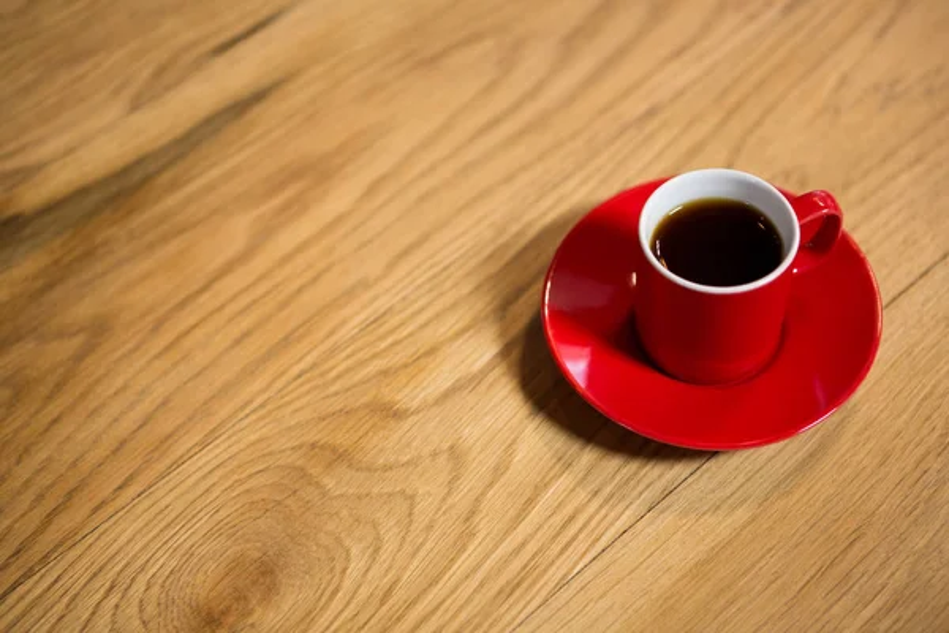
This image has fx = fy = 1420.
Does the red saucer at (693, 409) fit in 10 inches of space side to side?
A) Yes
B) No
A) Yes

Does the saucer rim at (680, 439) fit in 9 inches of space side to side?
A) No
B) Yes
B) Yes

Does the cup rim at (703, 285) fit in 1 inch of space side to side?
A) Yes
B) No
B) No

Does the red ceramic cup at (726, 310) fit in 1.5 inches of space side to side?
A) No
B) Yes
A) No

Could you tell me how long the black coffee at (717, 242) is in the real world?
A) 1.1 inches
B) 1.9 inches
B) 1.9 inches

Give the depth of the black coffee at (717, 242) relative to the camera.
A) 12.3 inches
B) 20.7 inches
B) 20.7 inches

